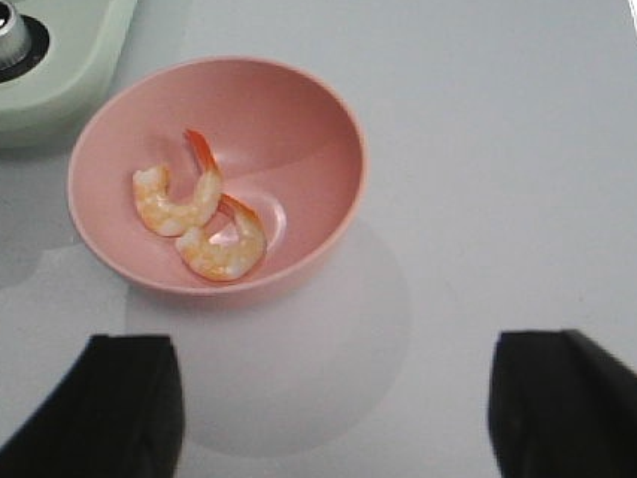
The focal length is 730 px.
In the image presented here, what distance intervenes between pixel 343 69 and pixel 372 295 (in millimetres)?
156

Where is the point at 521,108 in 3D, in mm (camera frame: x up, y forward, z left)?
(76, 419, -118)

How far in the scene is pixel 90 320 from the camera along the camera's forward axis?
1.176 feet

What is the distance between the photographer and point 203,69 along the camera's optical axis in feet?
1.20

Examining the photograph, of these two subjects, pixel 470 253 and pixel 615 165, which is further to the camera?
pixel 615 165

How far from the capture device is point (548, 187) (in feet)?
1.27

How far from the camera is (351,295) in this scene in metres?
0.36

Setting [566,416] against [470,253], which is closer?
[566,416]

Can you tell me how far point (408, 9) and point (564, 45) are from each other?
0.10 meters

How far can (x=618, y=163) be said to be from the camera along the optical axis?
1.297 feet

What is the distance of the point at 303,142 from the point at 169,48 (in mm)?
136

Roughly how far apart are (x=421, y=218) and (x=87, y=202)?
0.17 metres

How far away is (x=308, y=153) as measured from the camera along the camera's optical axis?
1.237 ft

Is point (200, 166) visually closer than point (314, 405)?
No

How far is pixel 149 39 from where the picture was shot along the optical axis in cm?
46.1

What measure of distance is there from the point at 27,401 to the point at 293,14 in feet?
0.92

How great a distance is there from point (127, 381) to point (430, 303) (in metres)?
0.27

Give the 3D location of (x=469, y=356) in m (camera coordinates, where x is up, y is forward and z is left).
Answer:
(-0.054, 0.340, -0.069)

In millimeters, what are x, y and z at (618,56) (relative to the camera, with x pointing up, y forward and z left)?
(112, 440, -183)

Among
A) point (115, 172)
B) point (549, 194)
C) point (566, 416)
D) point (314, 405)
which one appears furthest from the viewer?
point (549, 194)

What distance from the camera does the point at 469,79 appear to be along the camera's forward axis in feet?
1.42

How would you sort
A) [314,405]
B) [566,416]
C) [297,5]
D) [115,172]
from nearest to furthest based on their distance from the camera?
[566,416]
[314,405]
[115,172]
[297,5]

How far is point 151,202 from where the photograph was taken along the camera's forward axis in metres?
0.36
